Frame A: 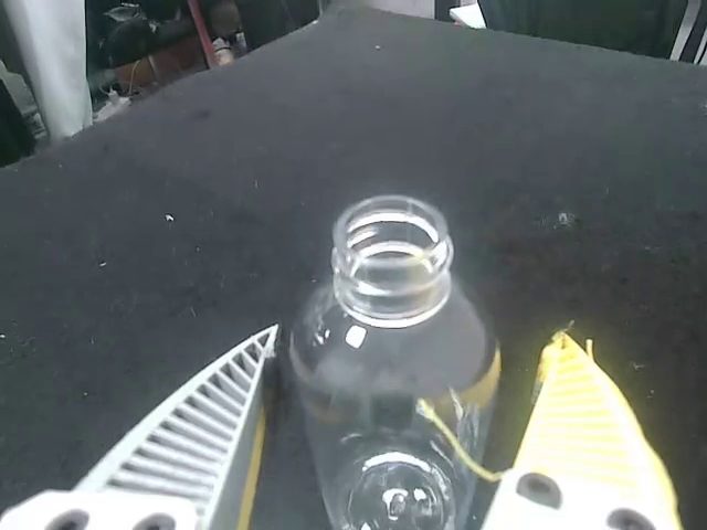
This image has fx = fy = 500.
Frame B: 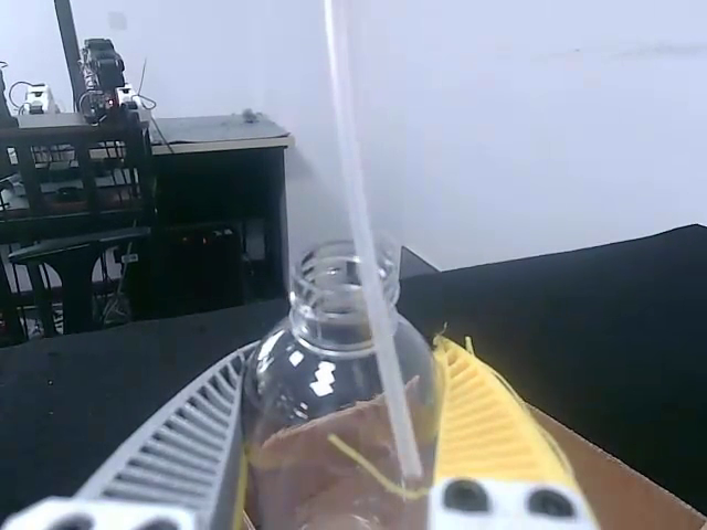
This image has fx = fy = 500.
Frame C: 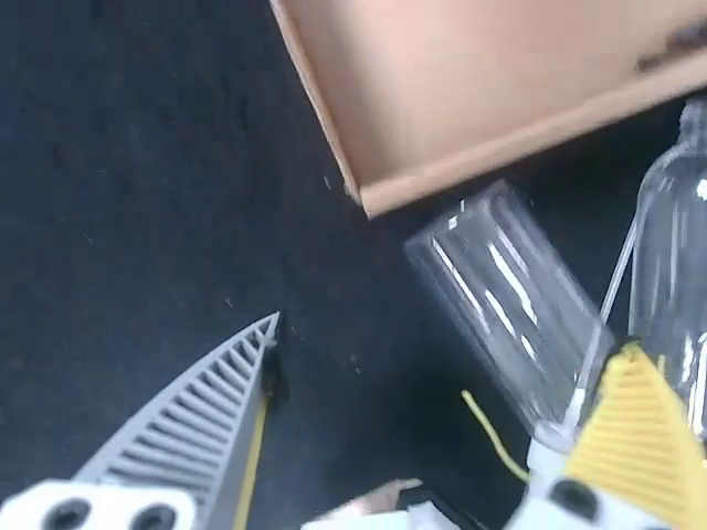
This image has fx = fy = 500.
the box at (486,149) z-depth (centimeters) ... 14.5
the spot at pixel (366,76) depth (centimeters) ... 20.7
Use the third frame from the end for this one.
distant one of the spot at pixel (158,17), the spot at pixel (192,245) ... spot at pixel (158,17)
